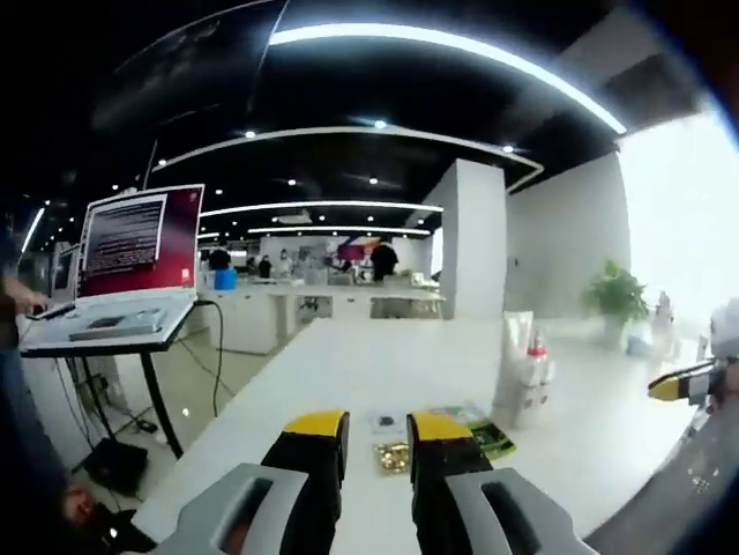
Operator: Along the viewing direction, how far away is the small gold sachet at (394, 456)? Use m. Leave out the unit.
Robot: 0.28
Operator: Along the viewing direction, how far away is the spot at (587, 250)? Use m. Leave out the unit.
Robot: 1.89
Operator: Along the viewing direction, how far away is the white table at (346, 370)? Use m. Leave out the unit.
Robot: 0.58
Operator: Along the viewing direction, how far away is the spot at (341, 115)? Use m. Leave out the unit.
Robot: 2.11
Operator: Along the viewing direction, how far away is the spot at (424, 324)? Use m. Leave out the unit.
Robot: 1.13
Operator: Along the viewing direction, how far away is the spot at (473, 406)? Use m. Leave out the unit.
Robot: 0.40
